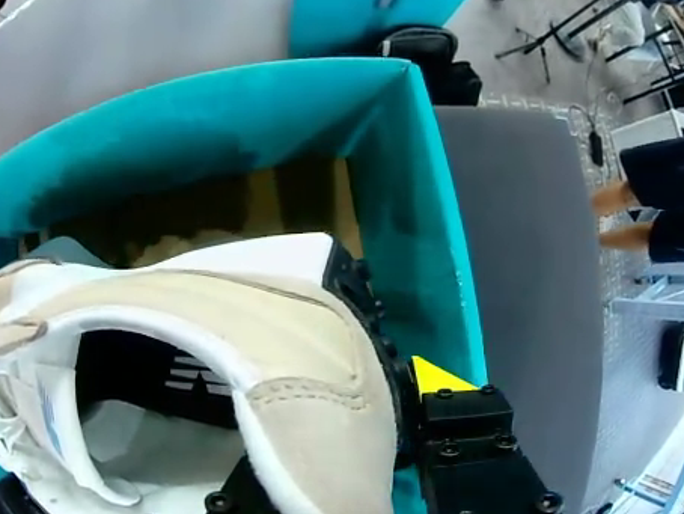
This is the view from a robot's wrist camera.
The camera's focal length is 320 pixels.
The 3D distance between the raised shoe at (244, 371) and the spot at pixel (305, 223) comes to 19 cm.
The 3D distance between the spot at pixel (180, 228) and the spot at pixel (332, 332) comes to 20 cm.
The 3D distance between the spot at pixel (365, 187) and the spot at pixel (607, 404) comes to 221 cm.
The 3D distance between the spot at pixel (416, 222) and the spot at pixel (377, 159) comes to 6 cm.
